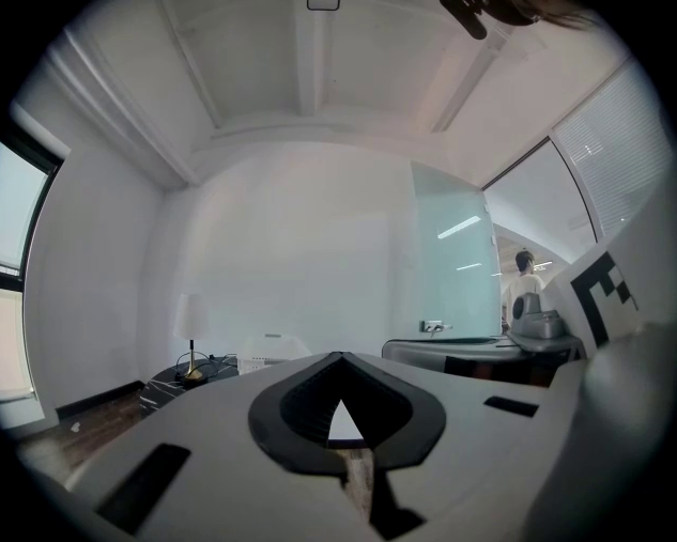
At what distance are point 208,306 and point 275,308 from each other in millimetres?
515

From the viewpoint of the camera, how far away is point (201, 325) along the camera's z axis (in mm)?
526

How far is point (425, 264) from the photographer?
1.02 metres

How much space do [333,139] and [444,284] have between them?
1586 mm

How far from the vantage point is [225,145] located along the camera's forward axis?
1.20 meters

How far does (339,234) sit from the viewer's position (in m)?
1.09

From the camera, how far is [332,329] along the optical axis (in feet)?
3.20

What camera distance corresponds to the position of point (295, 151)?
1206 millimetres

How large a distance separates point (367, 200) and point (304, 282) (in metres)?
0.76

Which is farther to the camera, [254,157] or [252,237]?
[254,157]

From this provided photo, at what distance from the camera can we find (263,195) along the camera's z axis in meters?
1.11

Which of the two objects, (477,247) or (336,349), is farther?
(477,247)

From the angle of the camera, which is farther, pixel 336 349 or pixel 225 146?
pixel 225 146

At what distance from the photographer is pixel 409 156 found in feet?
4.61

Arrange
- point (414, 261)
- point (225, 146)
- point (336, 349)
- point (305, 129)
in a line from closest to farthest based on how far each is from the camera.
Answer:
point (336, 349), point (414, 261), point (225, 146), point (305, 129)

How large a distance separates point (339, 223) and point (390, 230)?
1.222ft

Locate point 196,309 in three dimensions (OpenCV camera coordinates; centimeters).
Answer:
(-56.9, 15.3, 51.5)

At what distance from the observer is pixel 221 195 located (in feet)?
3.59

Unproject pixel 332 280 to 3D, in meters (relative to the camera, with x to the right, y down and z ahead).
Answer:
(-0.041, 0.062, 1.029)

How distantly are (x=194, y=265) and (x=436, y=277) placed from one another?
1.77m

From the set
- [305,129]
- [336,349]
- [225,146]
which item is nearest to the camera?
[336,349]

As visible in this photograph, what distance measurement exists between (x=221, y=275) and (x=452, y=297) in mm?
1633

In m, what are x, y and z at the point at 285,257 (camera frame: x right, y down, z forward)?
(-0.353, -0.092, 1.036)
